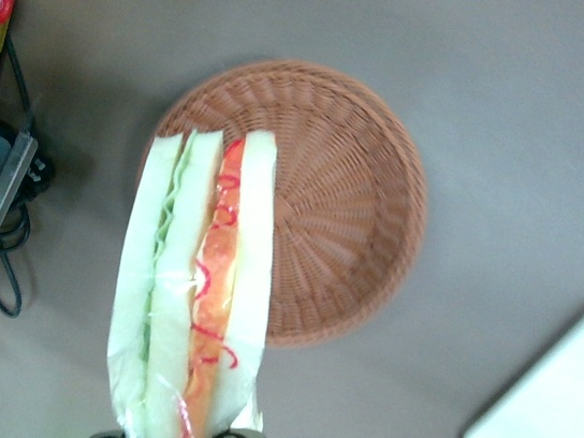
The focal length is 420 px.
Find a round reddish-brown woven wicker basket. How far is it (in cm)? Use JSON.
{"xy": [351, 185], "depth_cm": 43.9}
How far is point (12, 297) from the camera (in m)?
0.565
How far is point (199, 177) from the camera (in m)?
0.157
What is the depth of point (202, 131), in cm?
42.8
